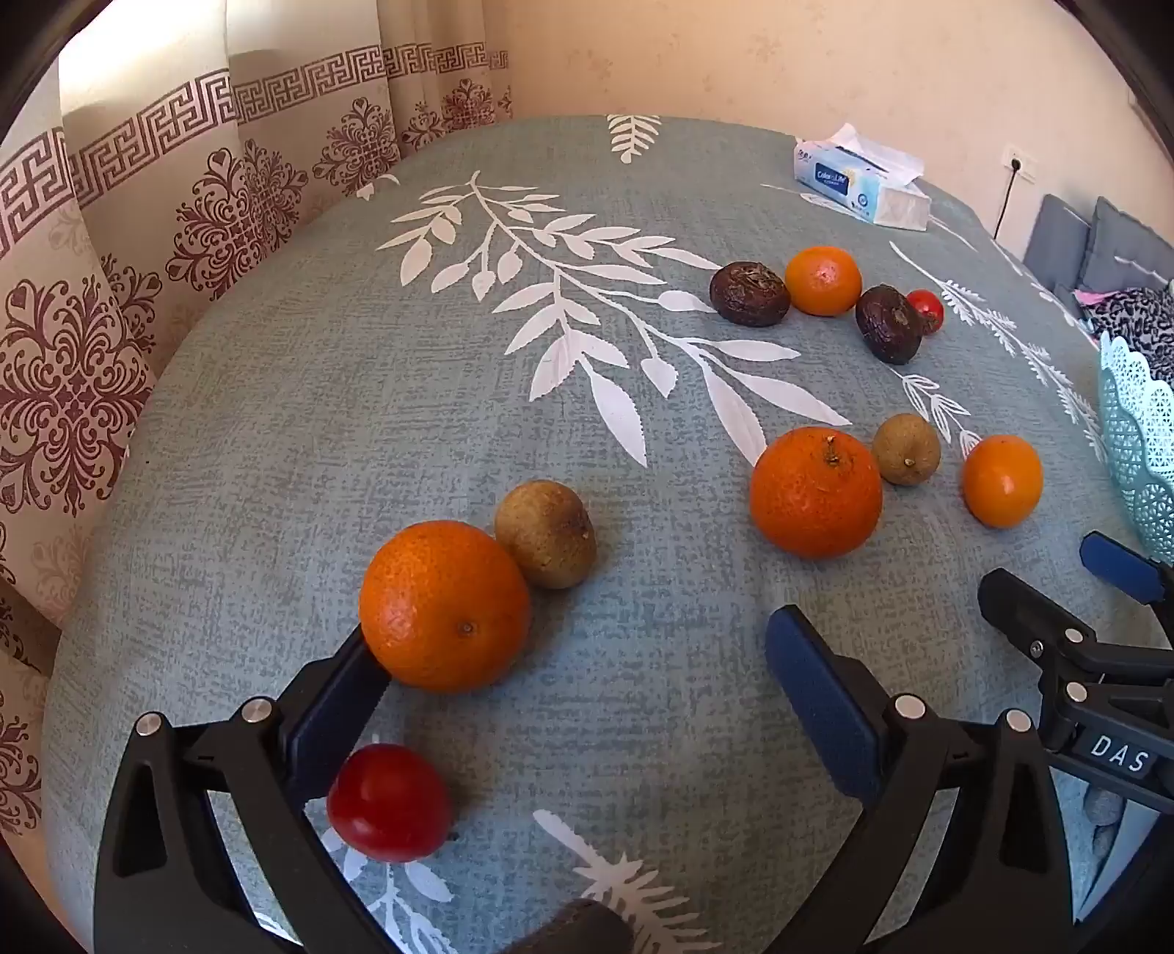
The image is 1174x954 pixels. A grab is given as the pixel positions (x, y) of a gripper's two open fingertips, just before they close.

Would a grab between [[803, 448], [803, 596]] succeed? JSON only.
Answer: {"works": true}

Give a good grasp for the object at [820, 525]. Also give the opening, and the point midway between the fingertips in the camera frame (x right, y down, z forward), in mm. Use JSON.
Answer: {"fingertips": [[714, 448], [886, 597]], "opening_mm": 69, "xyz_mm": [63, 10, 119]}

